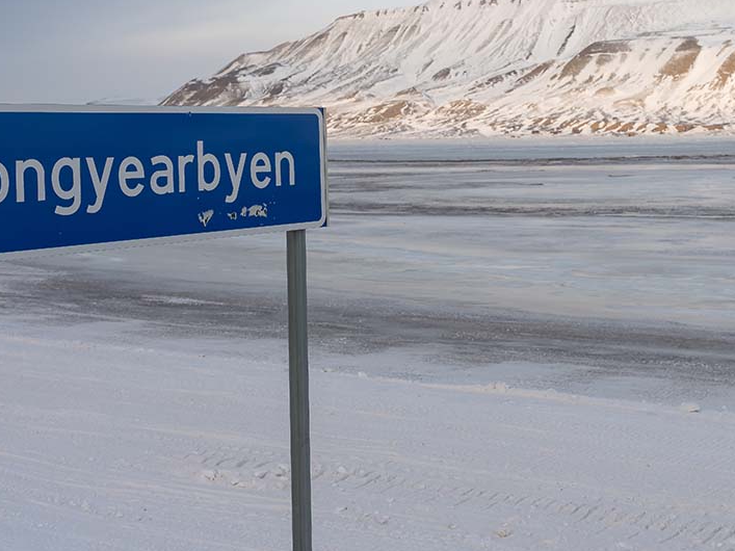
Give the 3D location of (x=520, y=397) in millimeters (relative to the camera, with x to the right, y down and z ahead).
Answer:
(996, 797, 8046)

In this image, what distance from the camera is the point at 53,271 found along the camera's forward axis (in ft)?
52.1

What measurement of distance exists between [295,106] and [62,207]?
84 centimetres

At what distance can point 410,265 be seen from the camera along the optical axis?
54.5 ft

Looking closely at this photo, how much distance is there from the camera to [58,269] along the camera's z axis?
635 inches

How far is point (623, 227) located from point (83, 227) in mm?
20376

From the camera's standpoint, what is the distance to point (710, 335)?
424 inches

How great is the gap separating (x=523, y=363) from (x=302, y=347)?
6.89 meters

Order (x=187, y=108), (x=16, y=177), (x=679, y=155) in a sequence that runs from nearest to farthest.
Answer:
(x=16, y=177) < (x=187, y=108) < (x=679, y=155)

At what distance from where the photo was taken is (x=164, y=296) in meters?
13.5

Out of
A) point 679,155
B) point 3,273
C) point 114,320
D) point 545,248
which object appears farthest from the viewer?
point 679,155

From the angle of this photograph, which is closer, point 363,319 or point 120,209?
point 120,209

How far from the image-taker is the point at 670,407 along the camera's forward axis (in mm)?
7838

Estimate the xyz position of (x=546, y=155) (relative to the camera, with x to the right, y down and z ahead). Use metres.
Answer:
(9.53, -6.40, 66.01)

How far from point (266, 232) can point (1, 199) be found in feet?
2.44

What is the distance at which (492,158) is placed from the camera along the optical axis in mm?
64049

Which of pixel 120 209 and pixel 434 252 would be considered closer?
pixel 120 209

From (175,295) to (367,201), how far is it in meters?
17.8

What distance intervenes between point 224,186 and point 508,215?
23.0 m

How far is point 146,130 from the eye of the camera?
7.71 ft

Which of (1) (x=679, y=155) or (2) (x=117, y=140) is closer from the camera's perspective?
(2) (x=117, y=140)

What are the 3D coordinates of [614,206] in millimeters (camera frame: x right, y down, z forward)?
(5430, -1517, 27180)

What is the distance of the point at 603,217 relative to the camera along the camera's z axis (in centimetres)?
2411
